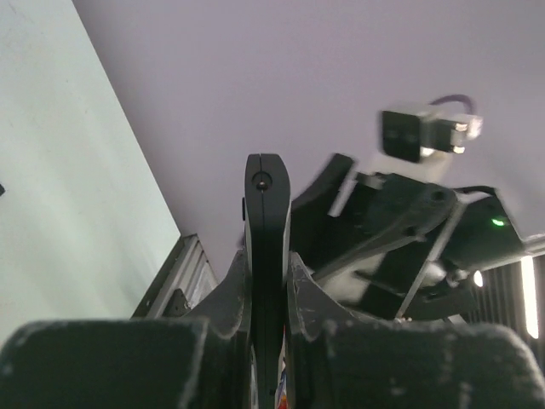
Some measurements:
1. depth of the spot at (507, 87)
68.6 cm
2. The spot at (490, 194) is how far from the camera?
27.4 cm
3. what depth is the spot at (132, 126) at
72.0 cm
